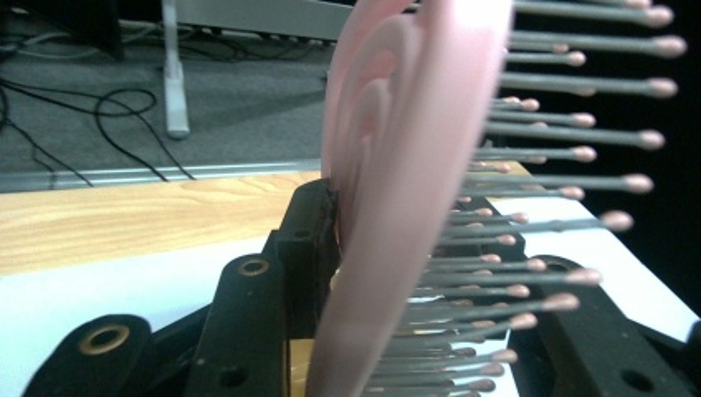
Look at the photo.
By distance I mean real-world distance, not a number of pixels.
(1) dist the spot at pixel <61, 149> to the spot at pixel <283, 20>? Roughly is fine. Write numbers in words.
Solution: three feet
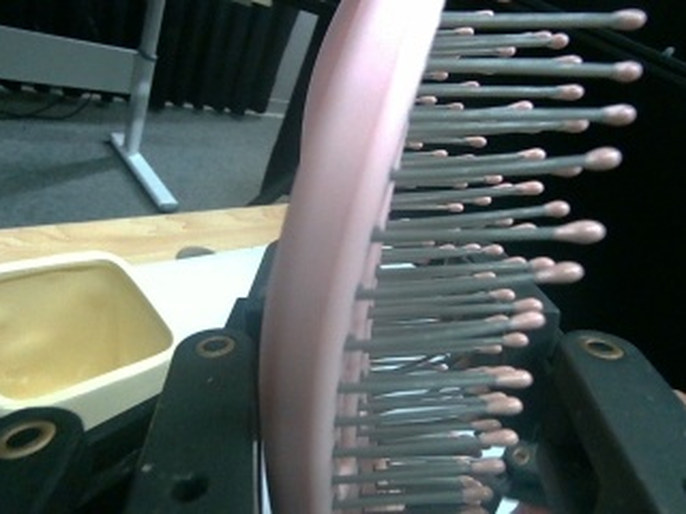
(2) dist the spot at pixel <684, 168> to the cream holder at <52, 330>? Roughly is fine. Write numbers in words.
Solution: three feet
